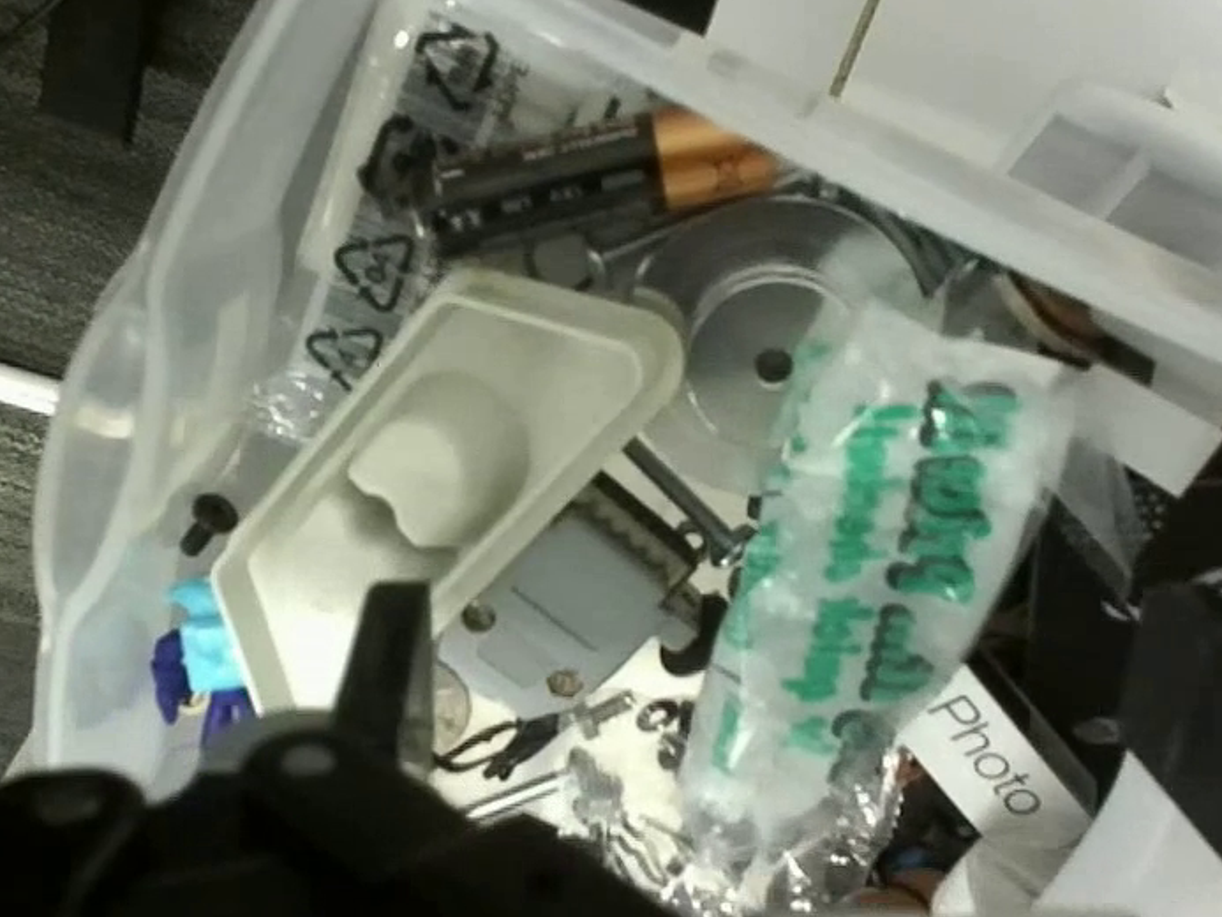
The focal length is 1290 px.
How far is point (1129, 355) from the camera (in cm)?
16.7
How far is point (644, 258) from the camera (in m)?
0.183
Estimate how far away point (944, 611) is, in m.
0.180
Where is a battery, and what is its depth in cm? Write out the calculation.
Pixel: (648, 164)
Endpoints: (586, 125), (604, 217)
Span in pixels = √((604 - 586)² + (217 - 125)²) = 94 px
Physical span ≈ 1.2 cm
Distance = focal length · physical span / span in pixels = 1290 · 1.2 / 94 = 16.5 cm
